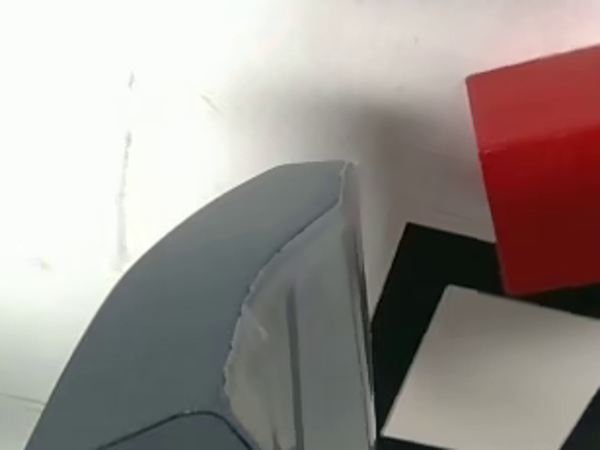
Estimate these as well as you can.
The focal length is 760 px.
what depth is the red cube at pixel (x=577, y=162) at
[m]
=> 0.155 m
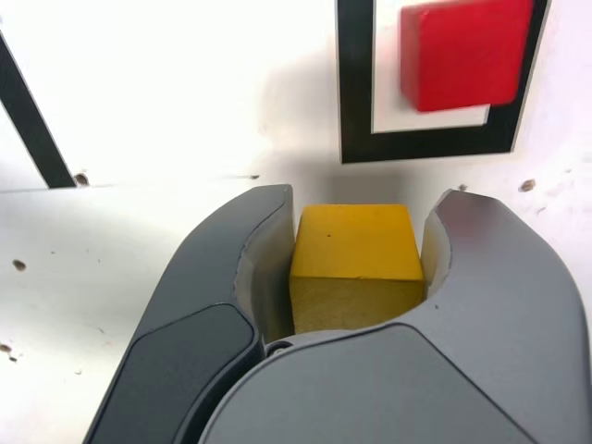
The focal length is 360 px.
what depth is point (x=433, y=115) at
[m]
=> 0.196 m
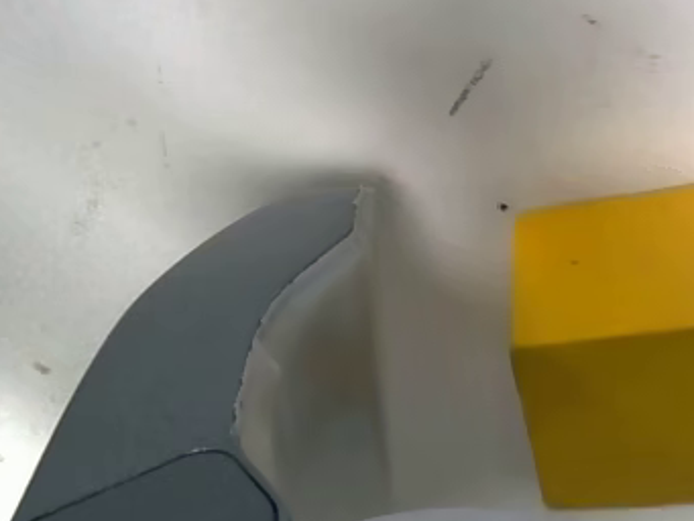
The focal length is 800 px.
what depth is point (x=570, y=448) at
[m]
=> 0.129 m
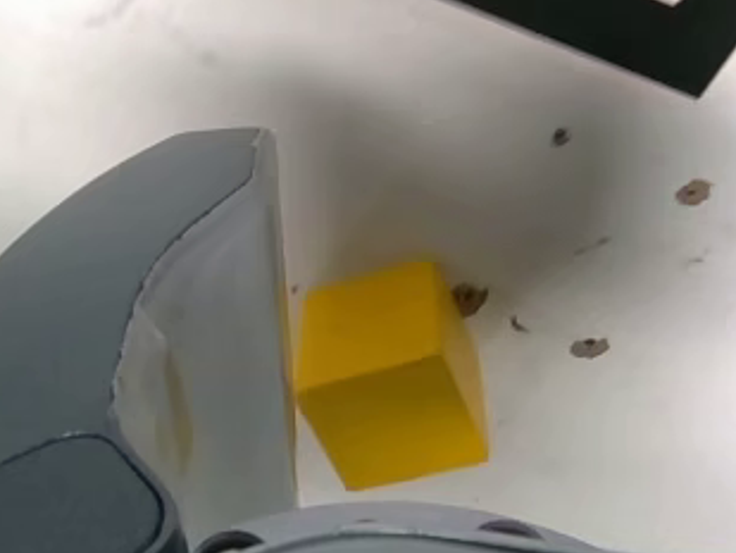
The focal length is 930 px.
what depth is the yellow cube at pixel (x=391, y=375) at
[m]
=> 0.230 m
